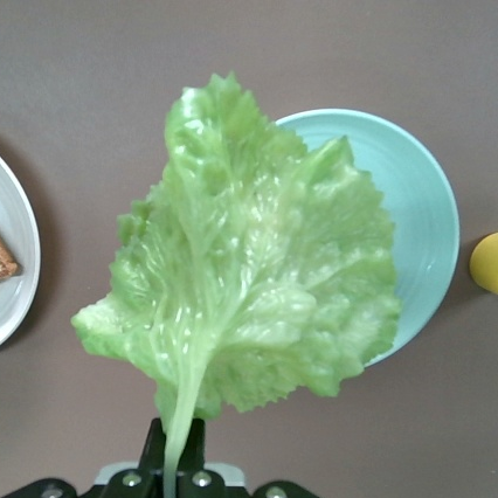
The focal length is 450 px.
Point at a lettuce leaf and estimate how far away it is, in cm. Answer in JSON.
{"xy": [242, 258], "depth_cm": 14.1}
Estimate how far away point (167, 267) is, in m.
0.146
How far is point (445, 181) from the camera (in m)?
0.319
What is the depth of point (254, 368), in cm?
14.4
